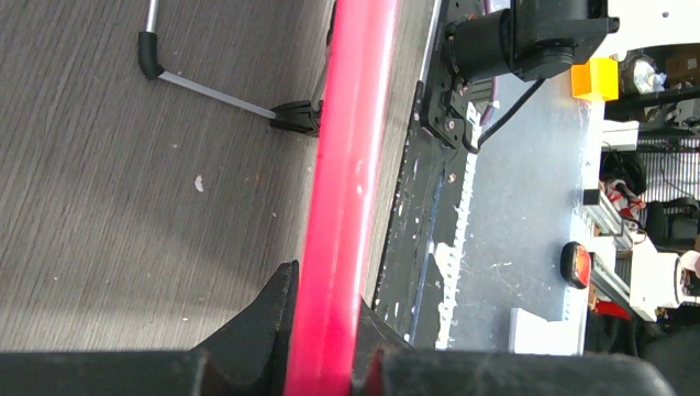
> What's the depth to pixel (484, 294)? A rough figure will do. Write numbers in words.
Five hundred sixty-five millimetres
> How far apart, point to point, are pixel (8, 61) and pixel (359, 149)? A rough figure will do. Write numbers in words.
Two hundred twenty-six millimetres
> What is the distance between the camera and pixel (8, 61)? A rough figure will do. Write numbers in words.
Two hundred thirteen millimetres
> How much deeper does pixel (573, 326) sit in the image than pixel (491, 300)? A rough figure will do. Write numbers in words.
Two hundred five millimetres
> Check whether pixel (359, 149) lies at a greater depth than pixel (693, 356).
Nope
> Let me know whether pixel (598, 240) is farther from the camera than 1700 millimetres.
Nope
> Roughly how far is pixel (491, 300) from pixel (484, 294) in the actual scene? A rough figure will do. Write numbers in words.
Twenty-three millimetres
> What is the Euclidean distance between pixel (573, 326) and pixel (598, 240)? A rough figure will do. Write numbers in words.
Two hundred millimetres
